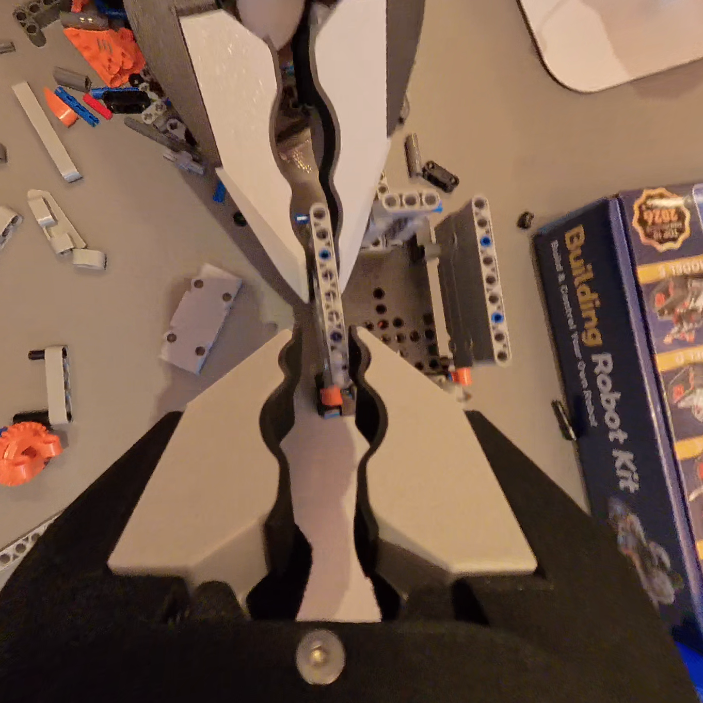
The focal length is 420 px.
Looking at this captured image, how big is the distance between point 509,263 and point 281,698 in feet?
0.853

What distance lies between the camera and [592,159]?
284 mm

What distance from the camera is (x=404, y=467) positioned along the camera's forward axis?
0.263 feet

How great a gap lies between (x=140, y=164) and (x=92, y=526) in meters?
0.219

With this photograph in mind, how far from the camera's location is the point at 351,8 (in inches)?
5.36

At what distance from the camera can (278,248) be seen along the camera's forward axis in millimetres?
165

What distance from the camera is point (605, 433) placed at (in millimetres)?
233

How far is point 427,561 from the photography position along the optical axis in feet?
0.211

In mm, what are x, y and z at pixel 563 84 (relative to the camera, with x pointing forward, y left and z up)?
(283, -134, 169)

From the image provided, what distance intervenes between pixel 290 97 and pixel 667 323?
22.8 cm

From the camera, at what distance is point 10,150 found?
8.33 inches

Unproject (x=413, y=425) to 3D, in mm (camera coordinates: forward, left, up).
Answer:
(91, -13, -16)

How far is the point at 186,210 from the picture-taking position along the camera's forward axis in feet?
0.746

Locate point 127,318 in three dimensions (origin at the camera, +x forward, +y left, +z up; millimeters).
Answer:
(215, 120, 17)

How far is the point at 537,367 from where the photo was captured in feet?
0.853
